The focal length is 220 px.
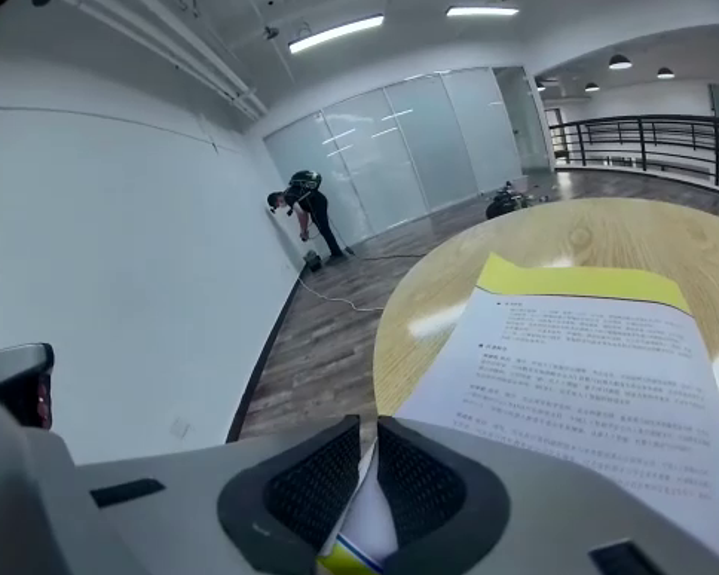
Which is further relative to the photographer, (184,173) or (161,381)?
(184,173)

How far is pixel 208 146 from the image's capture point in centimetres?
221.3

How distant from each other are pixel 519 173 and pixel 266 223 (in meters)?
4.894

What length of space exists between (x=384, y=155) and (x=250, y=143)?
235.0 centimetres

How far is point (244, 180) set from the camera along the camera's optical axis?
9.382 feet

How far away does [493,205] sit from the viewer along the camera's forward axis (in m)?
2.220

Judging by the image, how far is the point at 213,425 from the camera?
104.8cm

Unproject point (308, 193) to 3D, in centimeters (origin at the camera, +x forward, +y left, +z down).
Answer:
(307.3, 72.0, -133.0)

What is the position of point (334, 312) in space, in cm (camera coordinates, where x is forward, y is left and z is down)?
(204.0, 22.4, 23.0)

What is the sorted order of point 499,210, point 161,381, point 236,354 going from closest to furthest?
1. point 161,381
2. point 236,354
3. point 499,210

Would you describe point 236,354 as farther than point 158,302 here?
Yes

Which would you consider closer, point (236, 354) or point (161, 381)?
point (161, 381)

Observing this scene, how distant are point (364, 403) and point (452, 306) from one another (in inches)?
37.62

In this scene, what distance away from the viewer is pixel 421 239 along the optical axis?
2943 mm

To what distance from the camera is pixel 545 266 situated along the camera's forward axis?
221mm

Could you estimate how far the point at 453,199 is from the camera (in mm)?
4076

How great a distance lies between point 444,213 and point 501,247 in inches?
154.67

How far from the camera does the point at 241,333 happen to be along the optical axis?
1.702m

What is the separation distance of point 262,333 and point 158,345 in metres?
1.029

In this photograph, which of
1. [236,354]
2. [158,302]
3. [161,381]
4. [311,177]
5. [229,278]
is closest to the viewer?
[161,381]

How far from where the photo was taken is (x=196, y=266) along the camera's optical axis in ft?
4.942

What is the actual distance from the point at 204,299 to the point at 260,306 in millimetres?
713

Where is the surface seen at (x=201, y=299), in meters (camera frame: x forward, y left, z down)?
(1.432, 1.134, 0.064)
